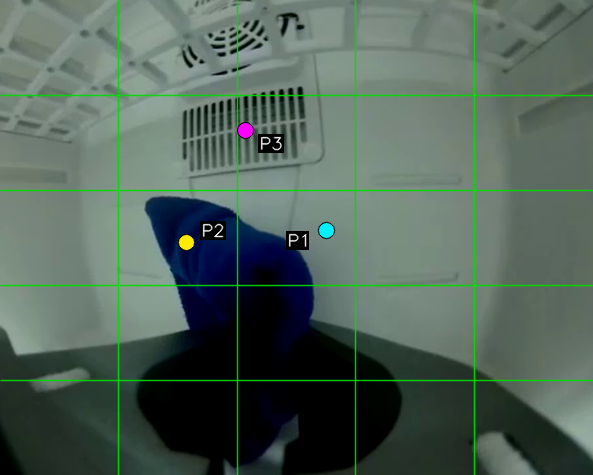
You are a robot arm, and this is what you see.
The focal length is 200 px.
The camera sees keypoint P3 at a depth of 114 mm.
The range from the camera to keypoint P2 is 84 mm.
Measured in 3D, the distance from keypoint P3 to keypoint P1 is 82 mm.
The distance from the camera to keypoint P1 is 118 mm.
